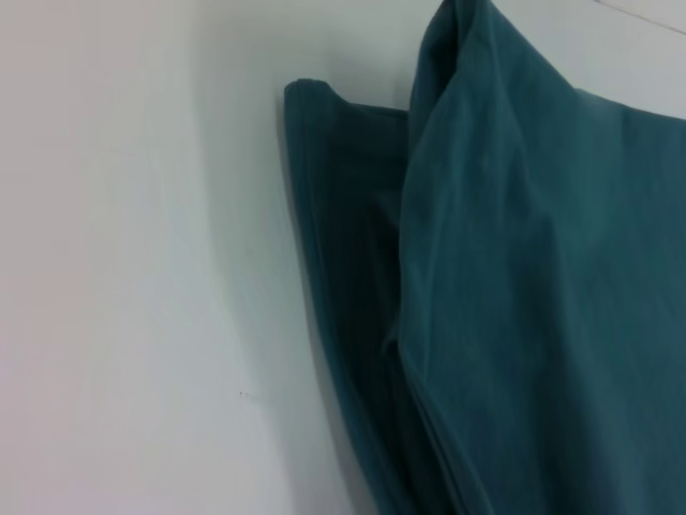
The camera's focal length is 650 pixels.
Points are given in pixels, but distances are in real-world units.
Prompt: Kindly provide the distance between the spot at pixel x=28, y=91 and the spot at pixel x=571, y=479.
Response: As the crow flies, the spot at pixel x=28, y=91 to the spot at pixel x=571, y=479 is 8.2 in.

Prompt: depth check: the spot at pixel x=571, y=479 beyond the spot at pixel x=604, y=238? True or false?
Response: False.

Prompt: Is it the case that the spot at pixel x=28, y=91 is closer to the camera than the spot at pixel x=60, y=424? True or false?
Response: False.

